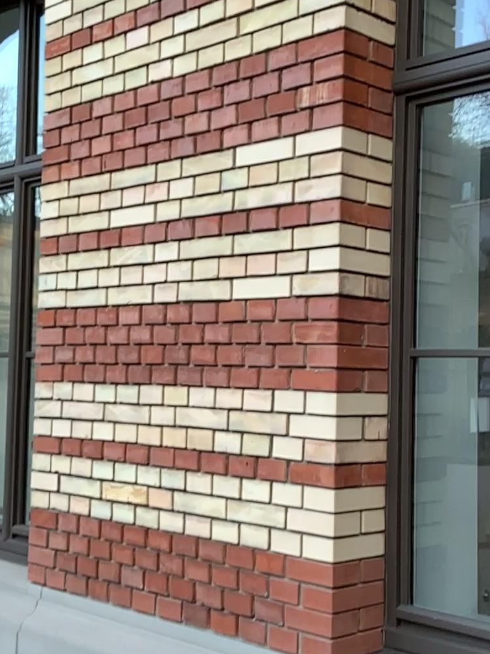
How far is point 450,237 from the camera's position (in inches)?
129

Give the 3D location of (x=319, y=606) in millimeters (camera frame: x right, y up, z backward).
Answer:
(215, -804, -2975)

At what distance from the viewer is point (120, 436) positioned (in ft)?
12.0

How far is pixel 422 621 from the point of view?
304 cm

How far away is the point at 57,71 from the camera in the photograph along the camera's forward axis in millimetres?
4070

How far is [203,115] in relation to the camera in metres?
3.41

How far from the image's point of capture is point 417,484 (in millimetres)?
3307

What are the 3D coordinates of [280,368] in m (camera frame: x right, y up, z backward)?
(0.11, -0.12, -3.11)

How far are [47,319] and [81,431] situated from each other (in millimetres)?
502

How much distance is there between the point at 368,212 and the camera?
291cm

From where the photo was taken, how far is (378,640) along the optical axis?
300 cm

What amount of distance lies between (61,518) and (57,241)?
1.06 m

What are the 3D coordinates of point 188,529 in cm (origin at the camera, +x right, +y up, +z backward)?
(-18, -66, -338)

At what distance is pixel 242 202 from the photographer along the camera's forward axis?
3.25m

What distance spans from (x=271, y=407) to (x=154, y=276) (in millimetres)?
714
